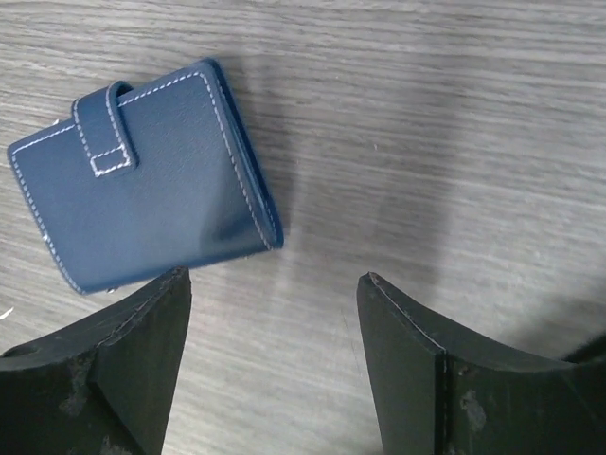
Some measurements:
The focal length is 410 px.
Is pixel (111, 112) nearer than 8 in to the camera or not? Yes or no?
Yes.

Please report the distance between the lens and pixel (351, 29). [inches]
Approx. 5.8 in.

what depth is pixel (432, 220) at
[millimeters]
Approx. 155 mm.

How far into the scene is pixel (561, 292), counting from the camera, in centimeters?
Approx. 15.0 cm.

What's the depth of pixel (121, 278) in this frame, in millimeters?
Approx. 173 mm.

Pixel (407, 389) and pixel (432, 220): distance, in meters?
Approx. 0.079 m.

